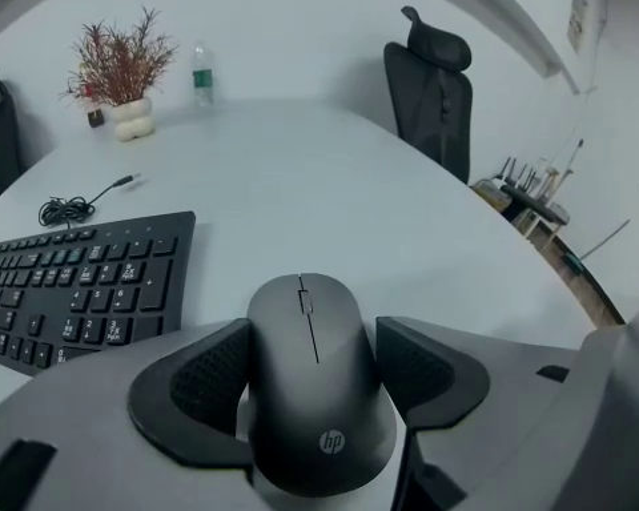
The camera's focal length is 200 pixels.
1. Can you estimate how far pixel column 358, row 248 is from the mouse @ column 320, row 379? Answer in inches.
4 inches
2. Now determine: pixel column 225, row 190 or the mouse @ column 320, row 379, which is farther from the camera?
Pixel column 225, row 190 is further.
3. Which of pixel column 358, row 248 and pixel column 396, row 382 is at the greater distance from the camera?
Pixel column 358, row 248 is farther.
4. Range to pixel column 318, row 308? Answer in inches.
About 4 inches from the camera.
